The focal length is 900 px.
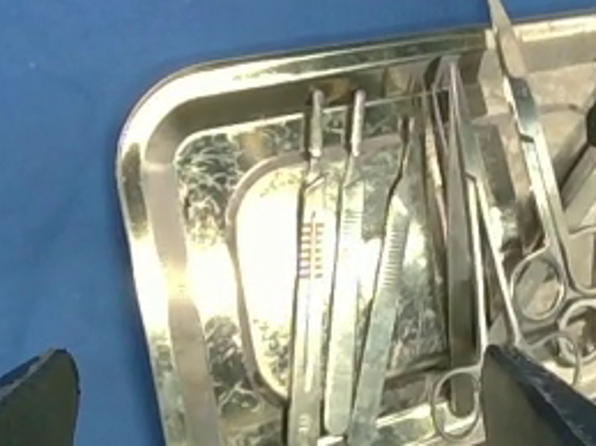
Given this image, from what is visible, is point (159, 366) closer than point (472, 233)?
Yes

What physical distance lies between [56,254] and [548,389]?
0.671ft

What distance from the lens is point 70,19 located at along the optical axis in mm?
286

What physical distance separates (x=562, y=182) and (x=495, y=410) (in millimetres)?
252

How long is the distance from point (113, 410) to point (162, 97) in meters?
0.10

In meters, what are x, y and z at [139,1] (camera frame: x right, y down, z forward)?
(-0.052, -0.072, 0.294)

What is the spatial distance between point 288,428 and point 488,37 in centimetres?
16.8

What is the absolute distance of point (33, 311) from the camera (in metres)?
0.29

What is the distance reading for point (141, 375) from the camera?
0.30 m

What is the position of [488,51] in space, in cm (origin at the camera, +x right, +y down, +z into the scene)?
(7.6, -6.8, 35.1)

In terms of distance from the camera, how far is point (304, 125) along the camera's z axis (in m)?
0.32

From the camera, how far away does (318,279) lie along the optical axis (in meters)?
0.33

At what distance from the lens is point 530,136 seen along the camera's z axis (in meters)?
0.36

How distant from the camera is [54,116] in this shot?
0.29 m

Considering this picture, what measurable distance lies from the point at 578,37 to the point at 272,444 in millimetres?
206

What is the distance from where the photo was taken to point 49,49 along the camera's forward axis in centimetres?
28.5

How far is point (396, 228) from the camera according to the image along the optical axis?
34.0 cm

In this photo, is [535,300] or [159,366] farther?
[535,300]

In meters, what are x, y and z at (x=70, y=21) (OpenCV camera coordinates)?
(-0.072, -0.064, 0.286)

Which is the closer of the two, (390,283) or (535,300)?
(390,283)

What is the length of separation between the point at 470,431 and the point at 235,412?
0.10 meters

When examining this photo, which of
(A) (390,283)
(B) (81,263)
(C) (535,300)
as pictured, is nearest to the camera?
(B) (81,263)

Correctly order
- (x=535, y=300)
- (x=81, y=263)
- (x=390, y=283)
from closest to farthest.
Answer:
(x=81, y=263)
(x=390, y=283)
(x=535, y=300)
